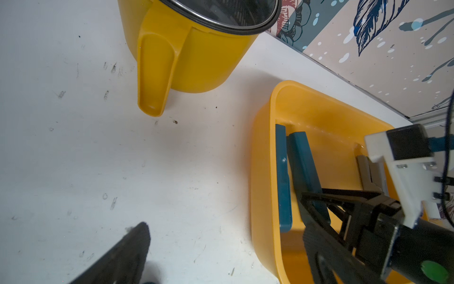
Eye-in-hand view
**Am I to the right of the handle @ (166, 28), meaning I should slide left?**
yes

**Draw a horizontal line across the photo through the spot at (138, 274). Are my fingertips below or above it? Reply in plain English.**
The fingertips appear above the spot at (138, 274) in the photo.

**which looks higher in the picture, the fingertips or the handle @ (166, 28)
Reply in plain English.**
In the picture, the handle @ (166, 28) appears higher than the fingertips.

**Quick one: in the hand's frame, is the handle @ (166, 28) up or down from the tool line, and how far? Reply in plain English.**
For the arm to point straight at the handle @ (166, 28), its up/down shift in the gripper's frame is 0.103 m up.

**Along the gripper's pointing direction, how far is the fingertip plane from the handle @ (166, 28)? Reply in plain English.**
Along the tool axis, the handle @ (166, 28) sits beyond the tool tip by 0.071 m.

